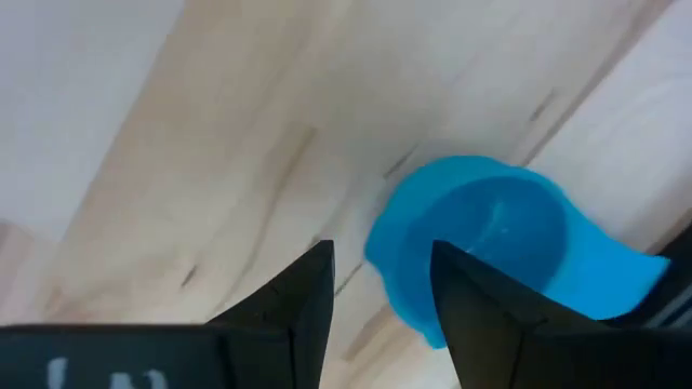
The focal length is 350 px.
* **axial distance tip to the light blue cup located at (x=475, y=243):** 17 millimeters
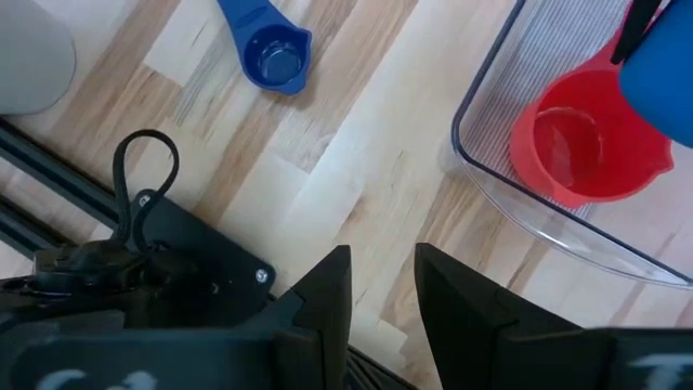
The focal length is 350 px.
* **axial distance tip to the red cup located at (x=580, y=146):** 164 millimeters
